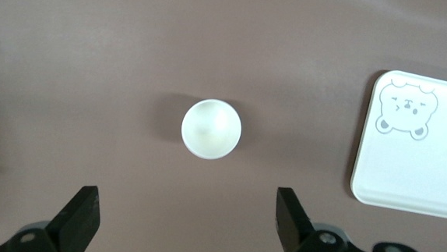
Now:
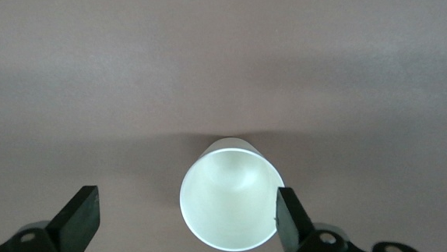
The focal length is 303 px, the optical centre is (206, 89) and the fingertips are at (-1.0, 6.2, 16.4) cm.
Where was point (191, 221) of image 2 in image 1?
[190, 142]
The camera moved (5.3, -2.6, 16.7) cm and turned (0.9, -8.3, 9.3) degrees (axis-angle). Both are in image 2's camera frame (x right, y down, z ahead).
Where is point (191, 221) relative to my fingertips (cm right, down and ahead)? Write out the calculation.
Match in image 1: (190, 142)
Lens distortion: small
Corrected for the turn = (190, 142) rotated by (-0.9, 8.3, -9.3) degrees = (243, 146)
Shift in y = 146 - 221 = -75 px
Pixels from centre = 146 - 89 = 57 px
Depth = (focal length * move down - pixels from centre * move ahead) / shift = (303 * (-2.6) - 57 * 16.7) / (-75) = (-787.8 - 951.9) / (-75) = -1739.7 / (-75) = 23.2 cm
Right of the camera = (x - centre x) * depth / focal length = (191 - 206) * 23.2 / 303 = -1.1 cm
Down from the camera = (y - centre y) * depth / focal length = (221 - 89) * 23.2 / 303 = 10.1 cm
Offset = (right, down, depth) - fingertips = (-1.1, 10.1, 23.2) - (-1.0, 6.2, 16.4) = (-0.1, 3.9, 6.8) cm
If I closed now, would that point be between the fingertips? no
